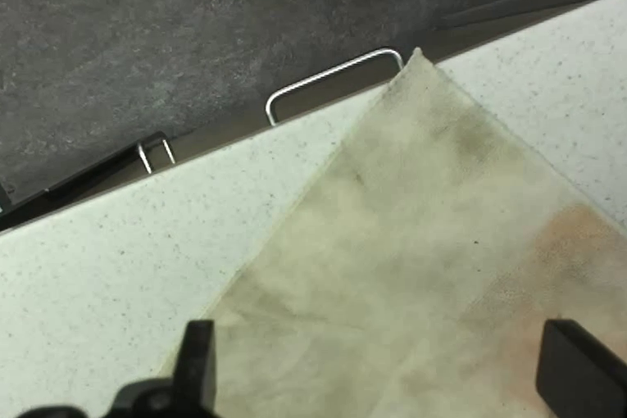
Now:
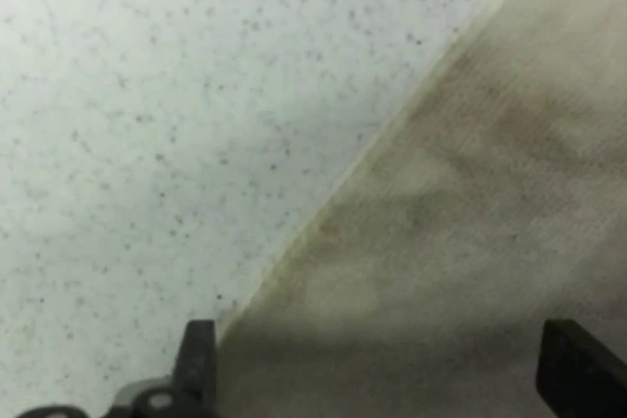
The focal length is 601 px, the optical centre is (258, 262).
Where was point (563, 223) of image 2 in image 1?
[293, 336]
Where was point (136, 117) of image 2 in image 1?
[114, 294]
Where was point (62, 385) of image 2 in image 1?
[85, 401]
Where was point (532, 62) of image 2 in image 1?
[270, 275]
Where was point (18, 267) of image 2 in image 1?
[66, 351]
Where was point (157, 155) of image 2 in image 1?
[123, 308]
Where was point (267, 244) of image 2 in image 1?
[170, 343]
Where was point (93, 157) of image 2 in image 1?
[97, 309]
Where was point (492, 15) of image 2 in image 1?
[252, 259]
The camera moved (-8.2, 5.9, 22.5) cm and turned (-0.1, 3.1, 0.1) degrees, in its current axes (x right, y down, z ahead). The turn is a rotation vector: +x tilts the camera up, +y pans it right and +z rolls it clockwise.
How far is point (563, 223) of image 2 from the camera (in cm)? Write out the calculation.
Match in image 1: (293, 336)
Lens distortion: small
With the camera's turn undone = (293, 336) rotated by (0.1, -3.1, -0.1) degrees = (261, 335)
Parallax in x = 261 - 563 = -302 px
Pixels from centre = 261 - 258 = 3 px
Depth = (focal length * move right - pixels from centre * move ahead) / parallax = (601 * (-8.2) - 3 * 22.5) / (-302) = (-4928.2 - 67.5) / (-302) = -4995.7 / (-302) = 16.5 cm
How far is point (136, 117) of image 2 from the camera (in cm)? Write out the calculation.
Match in image 1: (114, 294)
Lens distortion: small
With the camera's turn undone = (114, 294) rotated by (0.1, -3.1, -0.1) degrees = (79, 294)
Parallax in y = 294 - 117 = 177 px
Pixels from centre = 294 - 262 = 32 px
Depth = (focal length * move down - pixels from centre * move ahead) / parallax = (601 * 5.9 - 32 * 22.5) / 177 = (3545.9 - 720) / 177 = 2825.9 / 177 = 16.0 cm
